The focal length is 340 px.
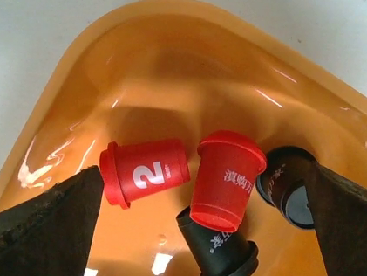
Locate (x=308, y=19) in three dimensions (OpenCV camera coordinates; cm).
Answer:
(6.7, -6.4, 18.2)

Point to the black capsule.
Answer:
(217,247)

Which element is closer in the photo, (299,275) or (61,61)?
(61,61)

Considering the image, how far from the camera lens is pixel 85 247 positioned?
0.126m

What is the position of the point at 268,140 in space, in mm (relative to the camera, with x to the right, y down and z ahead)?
(47, 2, 191)

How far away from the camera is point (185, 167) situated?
0.176m

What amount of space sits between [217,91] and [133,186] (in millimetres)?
68

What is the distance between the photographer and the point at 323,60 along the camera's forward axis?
0.186 meters

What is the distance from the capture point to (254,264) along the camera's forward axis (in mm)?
183

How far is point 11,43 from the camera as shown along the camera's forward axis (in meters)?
0.192

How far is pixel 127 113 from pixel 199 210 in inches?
2.73

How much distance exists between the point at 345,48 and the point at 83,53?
139mm

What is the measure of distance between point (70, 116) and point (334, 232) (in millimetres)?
120

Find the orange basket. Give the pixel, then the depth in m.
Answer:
(163, 42), 0.179 m

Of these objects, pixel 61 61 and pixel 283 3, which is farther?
pixel 283 3

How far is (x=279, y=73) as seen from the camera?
0.147 m

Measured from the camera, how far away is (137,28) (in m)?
0.144

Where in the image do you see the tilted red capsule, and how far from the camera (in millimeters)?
(226, 177), 164 millimeters

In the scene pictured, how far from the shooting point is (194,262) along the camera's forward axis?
0.694 ft
